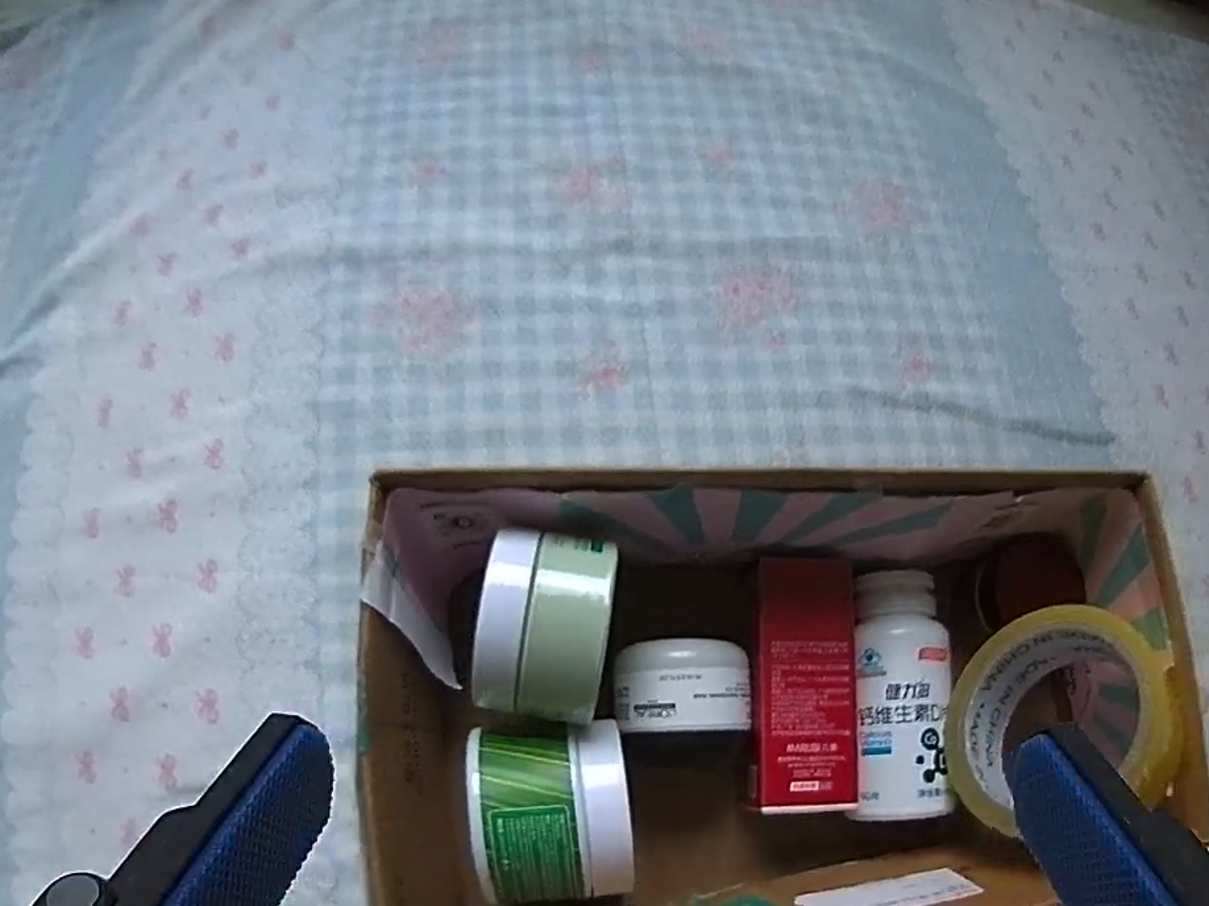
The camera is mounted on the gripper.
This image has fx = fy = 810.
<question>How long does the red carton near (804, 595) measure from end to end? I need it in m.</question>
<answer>around 0.103 m</answer>
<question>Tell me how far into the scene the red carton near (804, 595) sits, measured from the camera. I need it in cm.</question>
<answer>32.6 cm or so.</answer>
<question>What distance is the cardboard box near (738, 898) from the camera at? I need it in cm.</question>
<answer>Maybe 28.6 cm.</answer>
